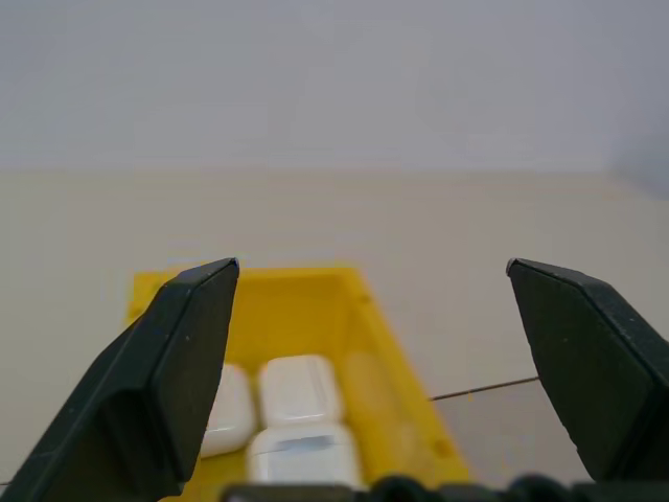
**Find the depth of the point at column 261, row 427.
1) 33.5 cm
2) 21.1 cm**
2)

**Find the depth of the point at column 459, row 395.
1) 56.4 cm
2) 83.1 cm
3) 26.0 cm
4) 38.3 cm**
3)

**Find the depth of the point at column 567, row 373.
1) 7.7 cm
2) 4.8 cm
3) 2.9 cm
4) 1.8 cm**
1)

